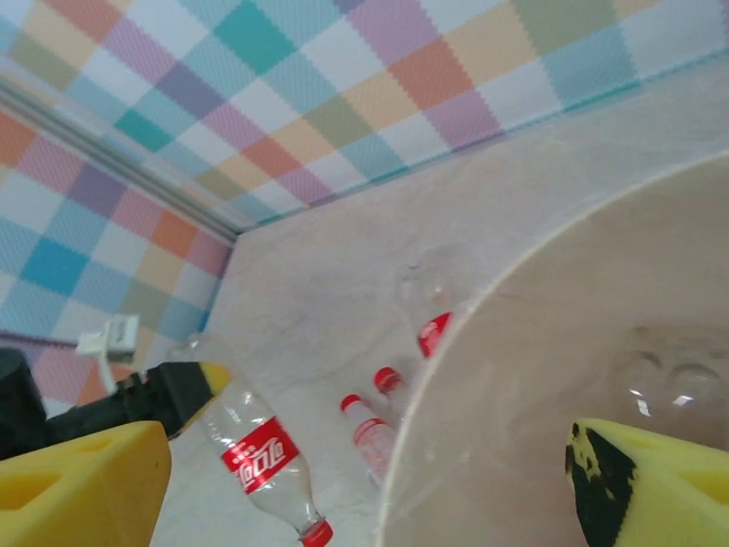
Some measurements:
Depth reading at the surface at (209, 211)? Report lengths in centimeters.
=> 104.2 centimetres.
how far apart the surface at (681, 32) and the surface at (196, 235)
Report lengths in centimeters.
=> 93.5 centimetres.
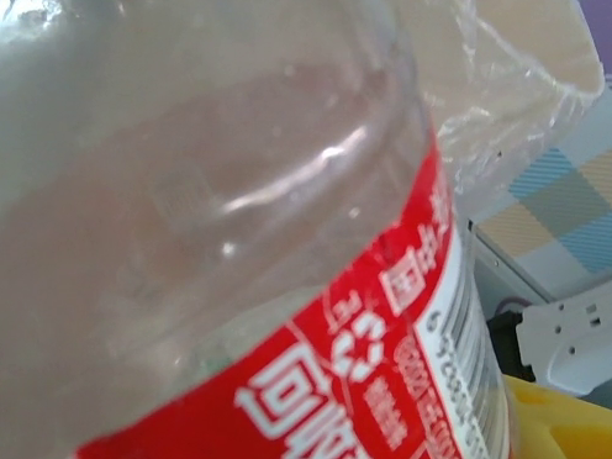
Depth reading at the surface at (568, 232)? Report lengths in centimeters.
=> 67.6 centimetres.
how far apart the surface at (596, 122) and the surface at (544, 327)
Report lengths in centimeters.
=> 31.9 centimetres.
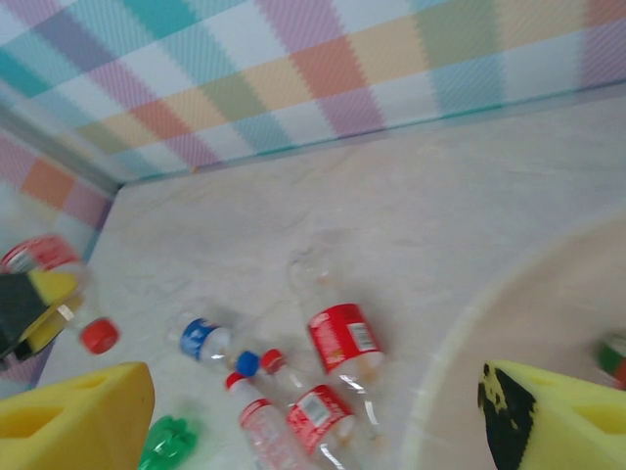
Depth reading at the surface at (470, 65)? Report lengths in centimeters.
=> 50.5 centimetres.
how far apart the surface at (349, 240) and the surface at (509, 182)
Report lengths in centimeters.
=> 21.9 centimetres.
